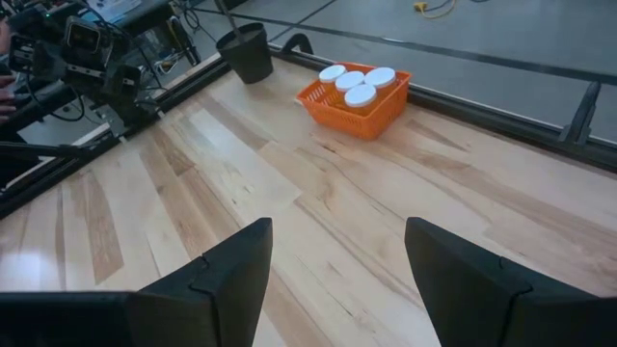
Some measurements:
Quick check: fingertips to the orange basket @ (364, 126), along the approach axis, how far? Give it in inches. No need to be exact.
14 in
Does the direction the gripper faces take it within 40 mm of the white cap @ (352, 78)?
No
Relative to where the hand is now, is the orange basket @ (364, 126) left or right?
Right
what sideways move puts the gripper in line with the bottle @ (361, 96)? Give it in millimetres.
Right: 60 mm
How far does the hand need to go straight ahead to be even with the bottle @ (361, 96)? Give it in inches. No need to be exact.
14 in
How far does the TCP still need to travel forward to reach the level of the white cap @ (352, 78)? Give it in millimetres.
400 mm
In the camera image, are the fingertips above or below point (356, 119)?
Below
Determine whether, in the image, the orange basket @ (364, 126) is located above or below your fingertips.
Above
